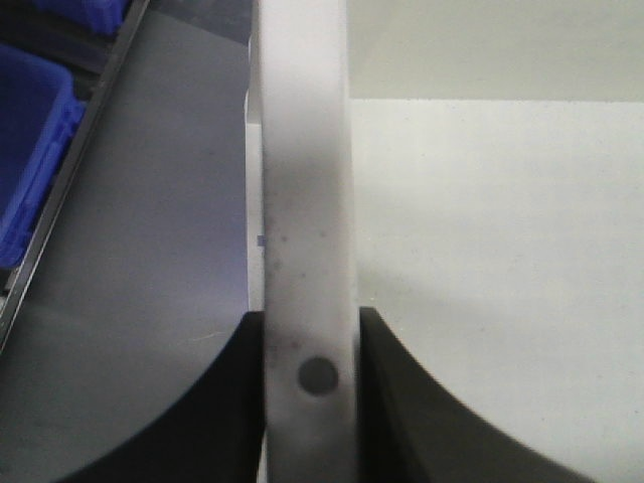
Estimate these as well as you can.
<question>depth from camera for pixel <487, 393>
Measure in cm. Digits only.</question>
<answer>28</answer>
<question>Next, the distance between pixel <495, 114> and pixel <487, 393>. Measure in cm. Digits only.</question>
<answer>17</answer>
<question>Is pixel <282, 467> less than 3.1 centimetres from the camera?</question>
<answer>No.</answer>
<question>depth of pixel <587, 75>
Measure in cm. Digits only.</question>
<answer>30</answer>
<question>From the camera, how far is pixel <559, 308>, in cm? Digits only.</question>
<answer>31</answer>
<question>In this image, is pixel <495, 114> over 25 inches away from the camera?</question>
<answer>No.</answer>
